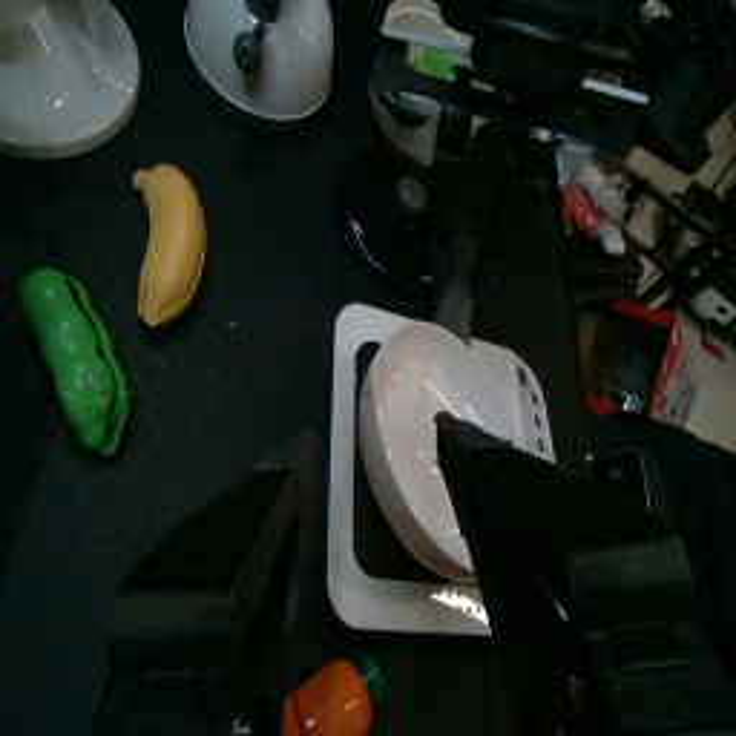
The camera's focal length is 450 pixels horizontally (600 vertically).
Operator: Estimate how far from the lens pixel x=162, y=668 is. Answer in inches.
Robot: 2.7
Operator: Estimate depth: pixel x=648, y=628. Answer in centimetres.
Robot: 7.1
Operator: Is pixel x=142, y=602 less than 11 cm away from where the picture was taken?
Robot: Yes.
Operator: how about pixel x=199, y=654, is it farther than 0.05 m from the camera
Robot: Yes.
